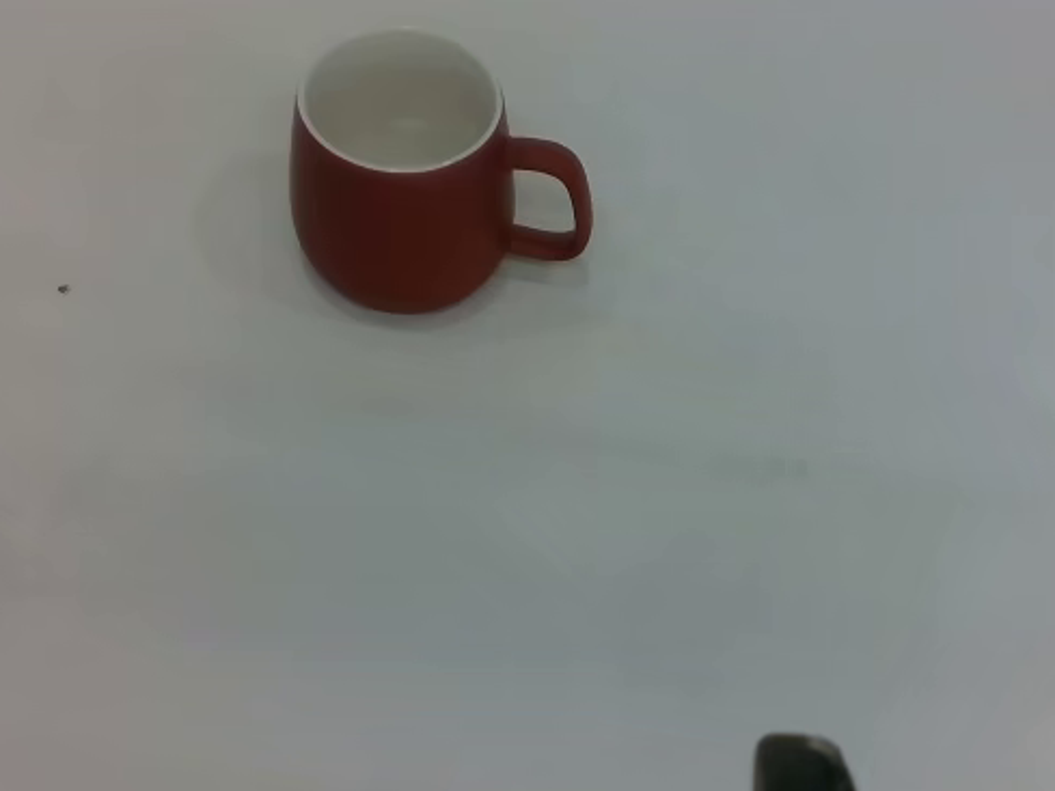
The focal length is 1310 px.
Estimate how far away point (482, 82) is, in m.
0.539
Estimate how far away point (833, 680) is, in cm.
49.5
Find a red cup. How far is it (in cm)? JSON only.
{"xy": [385, 229], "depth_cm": 52.1}
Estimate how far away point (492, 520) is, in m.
0.518
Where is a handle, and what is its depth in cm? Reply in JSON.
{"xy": [542, 156], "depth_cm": 54.9}
